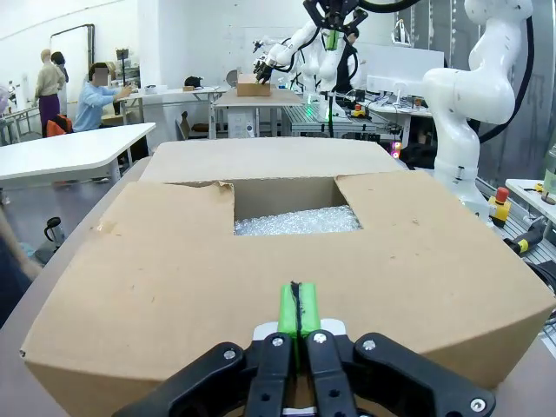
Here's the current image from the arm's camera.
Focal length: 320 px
<question>Tell which is farther away: the point at (530,347) or the point at (174,43).</question>
<answer>The point at (174,43).</answer>
<question>The point at (511,327) or the point at (402,45): which one is nearer the camera?</question>
<answer>The point at (511,327).</answer>
<question>Relative to the camera, is the point at (457,251) farther off than the point at (273,173)? Yes or no?</question>
<answer>No.</answer>
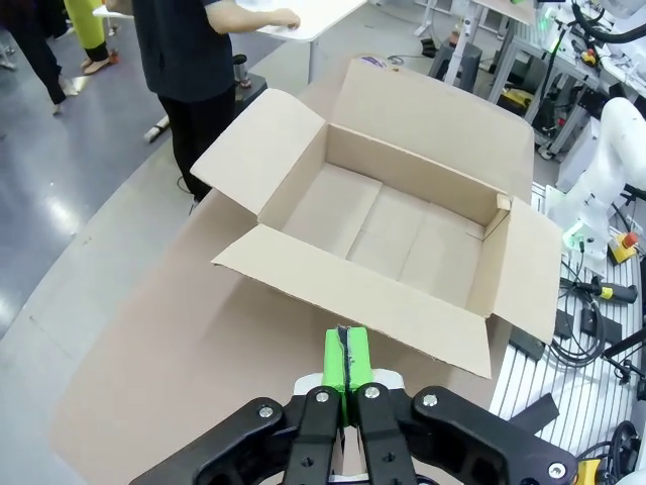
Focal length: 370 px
<question>Tell which is farther away: the point at (457,406) or the point at (583,195).</question>
<answer>The point at (583,195).</answer>
<question>The point at (374,309) or the point at (192,364): which one is nearer the camera?</question>
<answer>The point at (374,309).</answer>
<question>Relative to the camera, is the point at (434,408) farther off than the point at (236,174)? Yes or no?</question>
<answer>No.</answer>
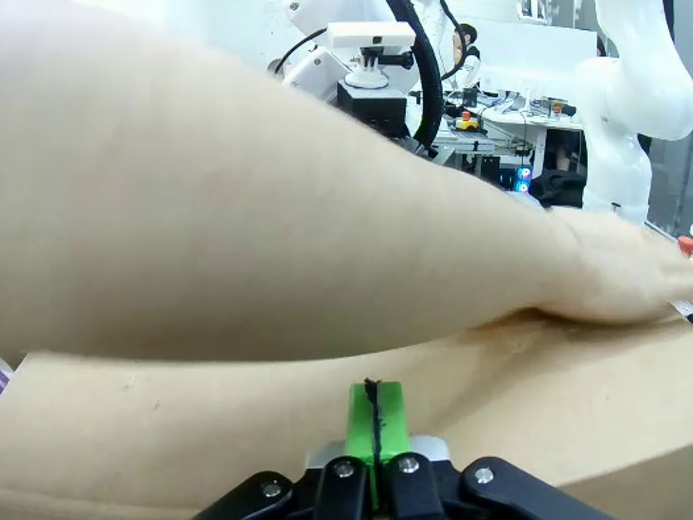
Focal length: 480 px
<question>Tell which is farther away: the point at (160,416) or the point at (560,112).</question>
<answer>The point at (560,112).</answer>
<question>The point at (439,134) or the point at (248,419): which one is nearer the camera?</question>
<answer>The point at (248,419).</answer>
<question>Relative to the camera, is the point at (594,498) farther off than the point at (538,162)? Yes or no?</question>
<answer>No.</answer>
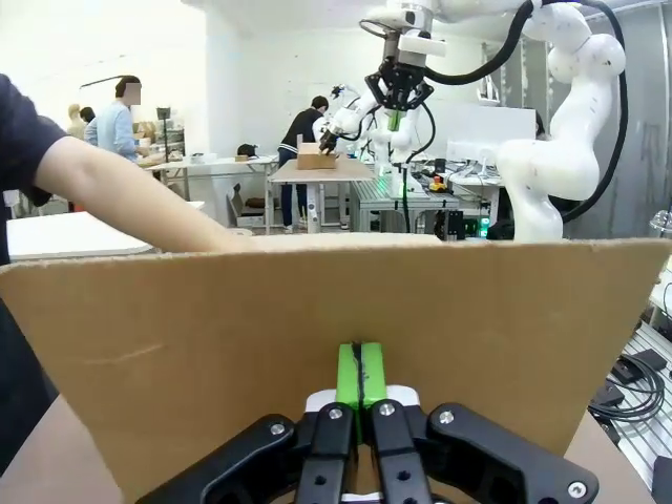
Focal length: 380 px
<question>Tell which is farther away: the point at (611,412) or the point at (108,33).</question>
<answer>The point at (108,33).</answer>
<question>The point at (457,63) or the point at (486,144): which one is nearer the camera?</question>
<answer>The point at (486,144).</answer>
<question>Relative to the camera, is the point at (518,145) farther off than the point at (293,175)? Yes or no?</question>
<answer>No.</answer>
